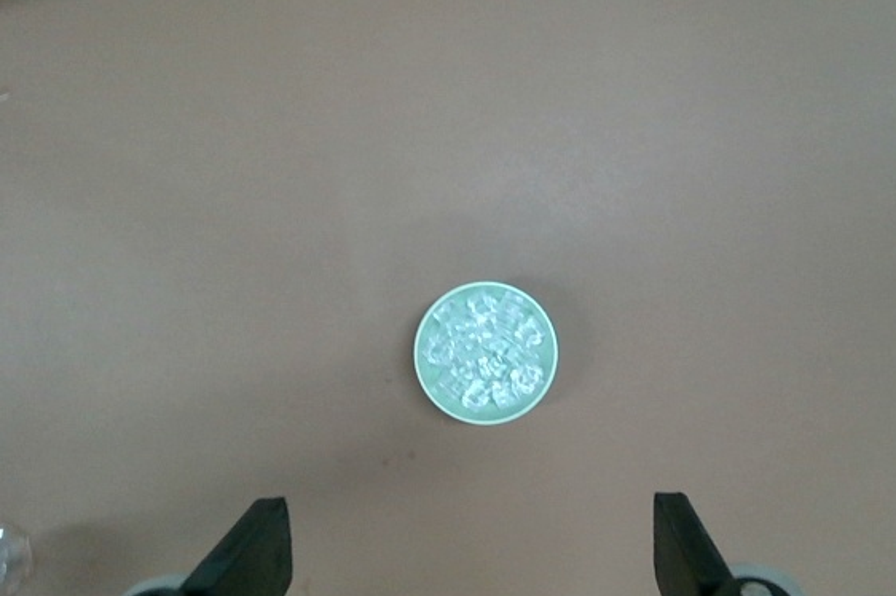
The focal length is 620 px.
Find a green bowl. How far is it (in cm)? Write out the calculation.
Position in the image: (434, 333)
Endpoints: (415, 353), (557, 353)
Size in pixels = 557 − 415 = 142 px
Physical size ≈ 13.6 cm
Depth = focal length × physical size / size in pixels = 620 × 13.6 / 142 = 59.4 cm
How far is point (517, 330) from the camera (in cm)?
60.6
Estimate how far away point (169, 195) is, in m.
0.603
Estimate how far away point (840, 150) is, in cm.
65.0
